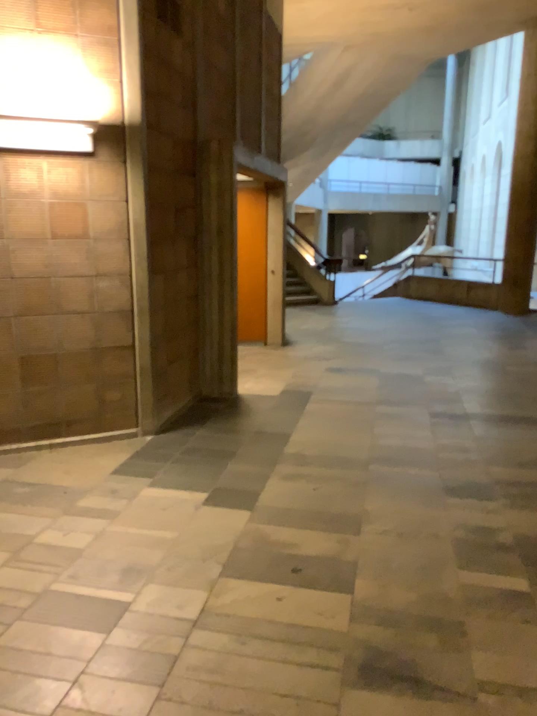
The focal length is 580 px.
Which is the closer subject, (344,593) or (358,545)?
(344,593)

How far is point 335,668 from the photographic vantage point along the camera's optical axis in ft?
6.90

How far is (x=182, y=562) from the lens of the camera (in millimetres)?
2754

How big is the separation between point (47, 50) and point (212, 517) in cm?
301

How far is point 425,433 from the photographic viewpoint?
4527mm

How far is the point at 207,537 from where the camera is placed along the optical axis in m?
2.98

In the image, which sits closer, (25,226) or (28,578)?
(28,578)

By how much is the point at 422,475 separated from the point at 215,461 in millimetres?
1358

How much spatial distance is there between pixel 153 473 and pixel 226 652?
1693 millimetres

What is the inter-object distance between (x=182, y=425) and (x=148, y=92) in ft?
8.01

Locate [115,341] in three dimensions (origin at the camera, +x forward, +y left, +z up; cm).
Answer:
(421, 110, 6)

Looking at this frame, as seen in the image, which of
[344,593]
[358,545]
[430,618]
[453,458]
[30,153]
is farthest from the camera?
[453,458]

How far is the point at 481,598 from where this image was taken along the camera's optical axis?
2.50 m

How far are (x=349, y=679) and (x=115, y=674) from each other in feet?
2.71

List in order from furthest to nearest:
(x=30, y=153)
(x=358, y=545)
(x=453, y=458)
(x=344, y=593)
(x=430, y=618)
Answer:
(x=453, y=458)
(x=30, y=153)
(x=358, y=545)
(x=344, y=593)
(x=430, y=618)

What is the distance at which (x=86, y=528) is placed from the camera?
305 centimetres

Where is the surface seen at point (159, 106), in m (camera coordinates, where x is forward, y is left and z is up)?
(4.14, 0.77, 1.73)

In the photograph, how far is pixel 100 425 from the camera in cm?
428

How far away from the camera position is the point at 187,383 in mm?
4902

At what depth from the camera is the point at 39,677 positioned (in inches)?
80.3

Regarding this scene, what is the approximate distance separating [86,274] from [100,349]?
542 mm

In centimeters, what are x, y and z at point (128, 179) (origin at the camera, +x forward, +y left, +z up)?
(405, 96, 118)

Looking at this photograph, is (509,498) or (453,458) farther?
(453,458)
